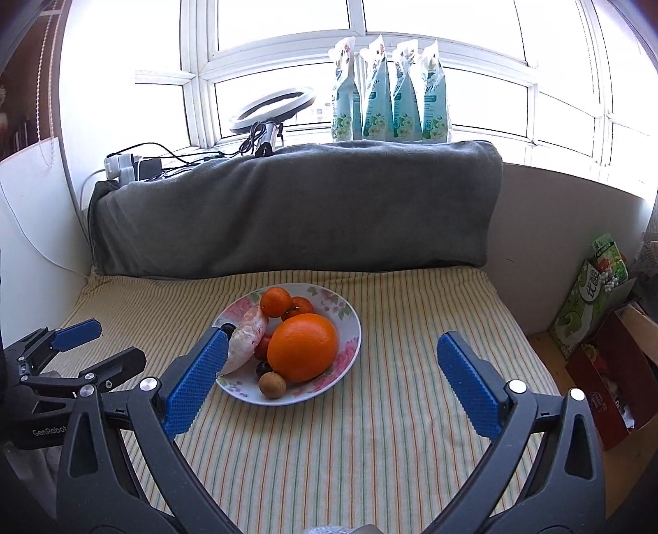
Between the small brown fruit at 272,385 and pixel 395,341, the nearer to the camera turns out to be the small brown fruit at 272,385.
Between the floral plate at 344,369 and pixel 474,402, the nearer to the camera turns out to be pixel 474,402.
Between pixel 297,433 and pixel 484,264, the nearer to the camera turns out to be pixel 297,433.
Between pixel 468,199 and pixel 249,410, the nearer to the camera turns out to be pixel 249,410.
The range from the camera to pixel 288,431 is 0.194 metres.
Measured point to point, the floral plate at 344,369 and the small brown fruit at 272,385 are 0.068 metres apart.
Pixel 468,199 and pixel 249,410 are 0.384 metres apart.
